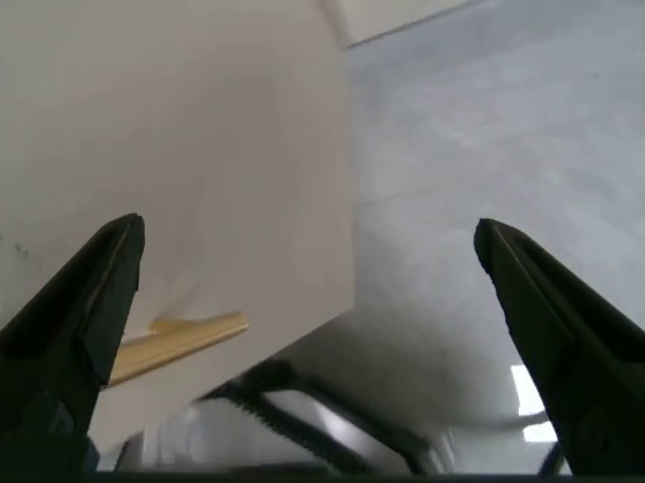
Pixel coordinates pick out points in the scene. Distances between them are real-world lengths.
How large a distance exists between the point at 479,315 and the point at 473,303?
0.81 inches

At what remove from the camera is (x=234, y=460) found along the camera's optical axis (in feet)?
1.880

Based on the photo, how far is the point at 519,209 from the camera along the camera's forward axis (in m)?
0.717

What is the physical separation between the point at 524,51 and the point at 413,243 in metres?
0.353

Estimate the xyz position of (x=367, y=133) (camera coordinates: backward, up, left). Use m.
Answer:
(-0.793, 0.192, -0.080)

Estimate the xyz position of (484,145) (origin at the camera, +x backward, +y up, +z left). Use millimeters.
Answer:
(-738, 156, -262)

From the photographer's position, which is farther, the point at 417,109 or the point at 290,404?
the point at 417,109

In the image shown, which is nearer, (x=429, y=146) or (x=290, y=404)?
(x=290, y=404)

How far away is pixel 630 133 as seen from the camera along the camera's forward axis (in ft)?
2.240

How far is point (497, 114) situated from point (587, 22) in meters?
0.183

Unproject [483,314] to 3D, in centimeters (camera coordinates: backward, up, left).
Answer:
(-72.2, -11.7, -25.4)

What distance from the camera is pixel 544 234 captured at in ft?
2.324

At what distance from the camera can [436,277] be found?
2.448 ft

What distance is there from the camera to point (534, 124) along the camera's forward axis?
72.0 cm

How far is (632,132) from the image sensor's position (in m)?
0.682

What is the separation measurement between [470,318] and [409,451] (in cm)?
26.4

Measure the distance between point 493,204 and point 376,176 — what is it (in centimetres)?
19.4

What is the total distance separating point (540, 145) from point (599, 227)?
150mm

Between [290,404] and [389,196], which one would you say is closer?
[290,404]

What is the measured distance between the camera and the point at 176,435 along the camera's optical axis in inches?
23.52

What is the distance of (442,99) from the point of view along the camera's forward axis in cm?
76.1
